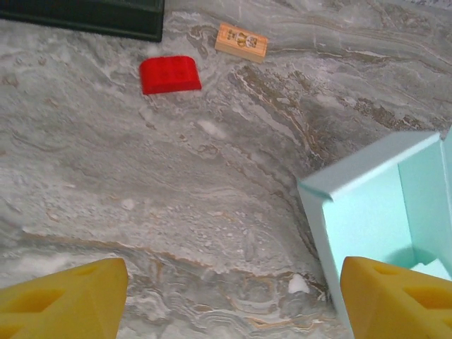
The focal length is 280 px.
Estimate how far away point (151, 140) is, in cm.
28.0
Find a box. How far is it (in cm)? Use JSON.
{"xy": [374, 205], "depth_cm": 24.7}
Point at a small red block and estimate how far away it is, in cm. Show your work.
Position in the image: (169, 74)
Edge pixels: (140, 77), (197, 71)
Size in pixels = sqrt((197 - 140)^2 + (77 - 71)^2) = 57 px
Real size: about 6.1 cm
Distance = focal length * real size / size in pixels = 280 * 6.1 / 57 = 30.0 cm
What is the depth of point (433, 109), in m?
0.384
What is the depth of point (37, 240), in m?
0.231
